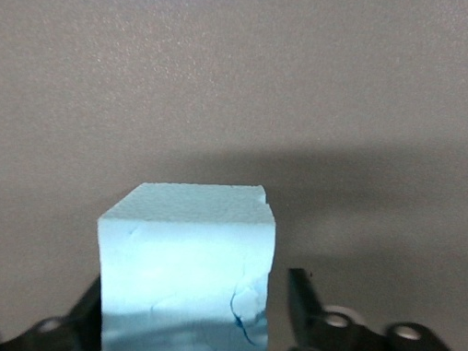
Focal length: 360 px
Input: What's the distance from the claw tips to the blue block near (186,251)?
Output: Approx. 71 millimeters.
